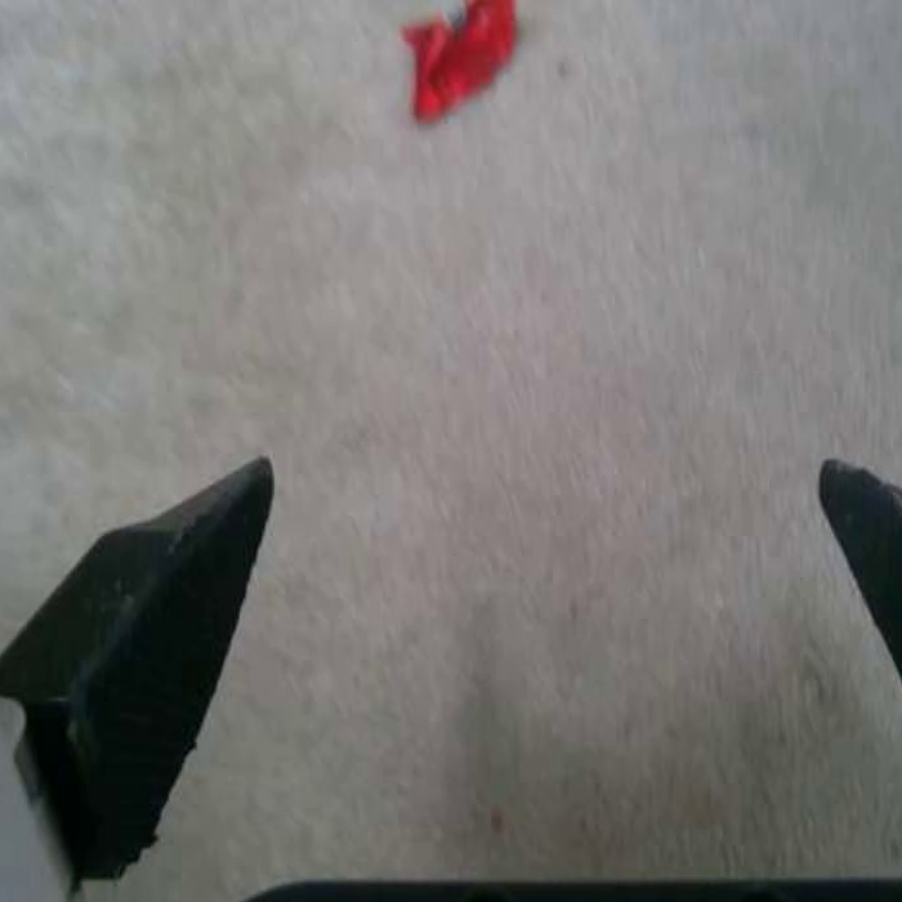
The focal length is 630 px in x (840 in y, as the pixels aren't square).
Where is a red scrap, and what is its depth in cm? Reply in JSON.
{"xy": [459, 52], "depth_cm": 34.6}
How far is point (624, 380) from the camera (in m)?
0.258
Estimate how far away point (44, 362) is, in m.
0.267
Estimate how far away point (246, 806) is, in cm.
19.4
